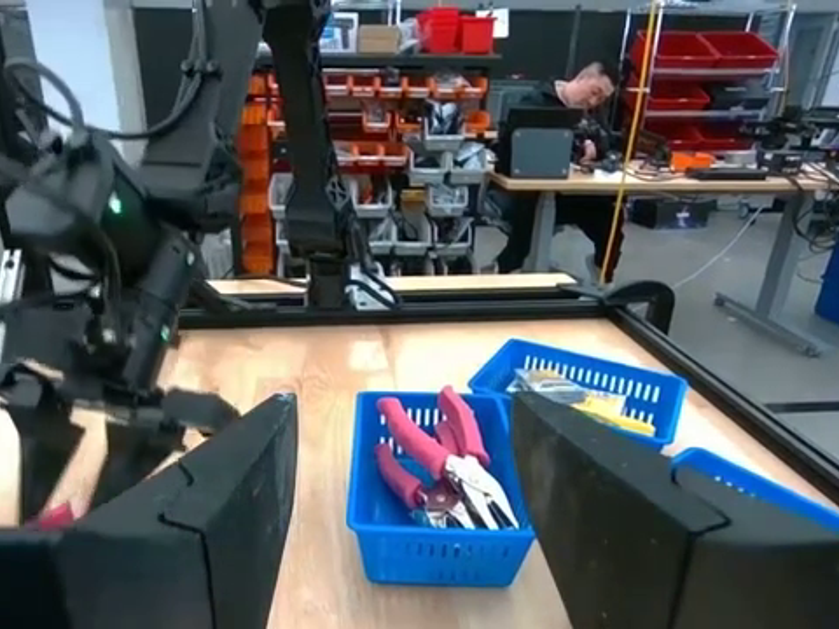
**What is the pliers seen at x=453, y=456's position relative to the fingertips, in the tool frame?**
5.4 cm to the right; 16.1 cm down; 21.9 cm forward

